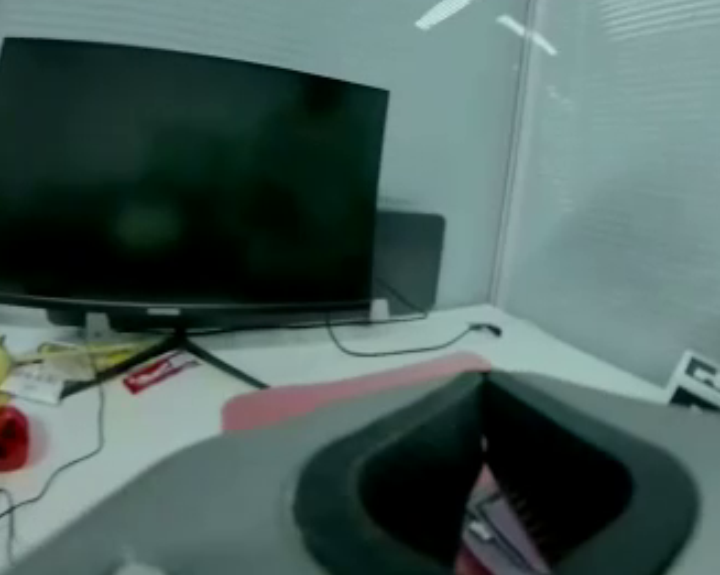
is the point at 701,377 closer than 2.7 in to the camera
No.
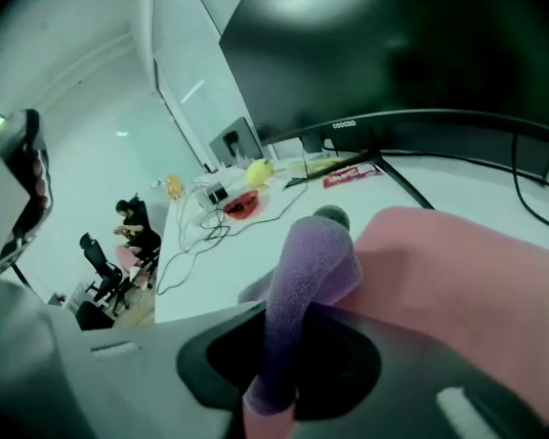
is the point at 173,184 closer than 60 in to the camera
Yes.
